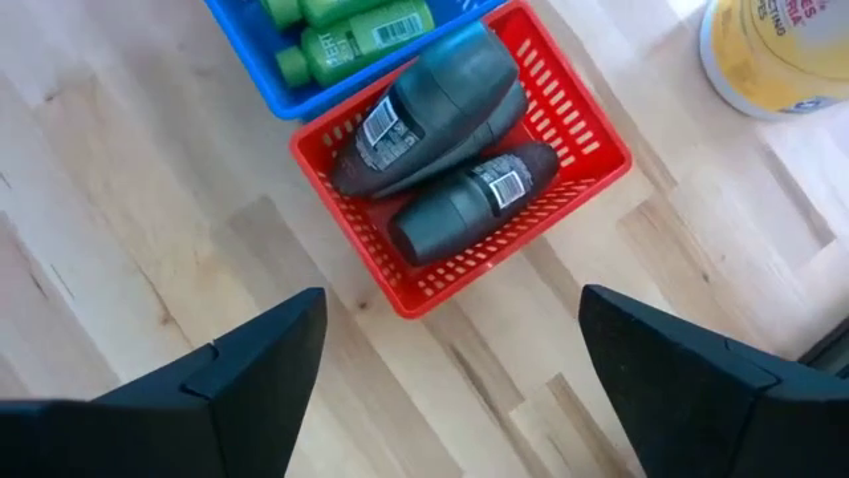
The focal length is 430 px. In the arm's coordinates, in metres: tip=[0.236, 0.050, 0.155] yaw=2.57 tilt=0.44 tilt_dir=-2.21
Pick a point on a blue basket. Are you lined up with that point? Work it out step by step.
Blue basket: at (272, 92)
Going straight down, the gripper lands at: (436, 290)
Gap right in the picture ~ -0.086 m
Gap up in the picture ~ 0.103 m
Picture right, in the arm's axes = (cos(yaw), sin(yaw)) = (cos(2.57), sin(2.57)) = (-0.841, 0.541)
Picture up, in the arm's axes = (-sin(yaw), cos(yaw)) = (-0.541, -0.841)
Move = gap right * picture right + gap up * picture up = -0.086 * (-0.841, 0.541) + 0.103 * (-0.541, -0.841) = (0.017, -0.133) m
Goal = tip + move = (0.236, 0.050) + (0.017, -0.133) = (0.253, -0.083) m
Distance to move = sqrt(0.017**2 + (-0.133)**2) = 0.134 m
Lined up (within 0.02 m)? 0.134 >= 0.02, so no
